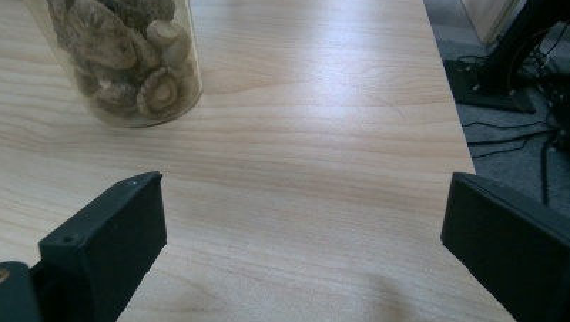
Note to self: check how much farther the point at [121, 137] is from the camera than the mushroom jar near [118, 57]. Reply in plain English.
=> by 0.025 m
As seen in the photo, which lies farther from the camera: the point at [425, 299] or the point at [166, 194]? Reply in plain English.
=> The point at [166, 194], it's more distant.
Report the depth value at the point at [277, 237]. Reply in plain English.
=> Its depth is about 0.124 m.
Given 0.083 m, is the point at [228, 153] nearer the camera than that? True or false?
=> false
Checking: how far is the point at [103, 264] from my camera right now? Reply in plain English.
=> The depth is 0.062 m.
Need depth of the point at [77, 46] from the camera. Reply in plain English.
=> Roughly 0.123 m.
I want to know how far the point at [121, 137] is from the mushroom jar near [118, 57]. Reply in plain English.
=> That's roughly 0.042 m.
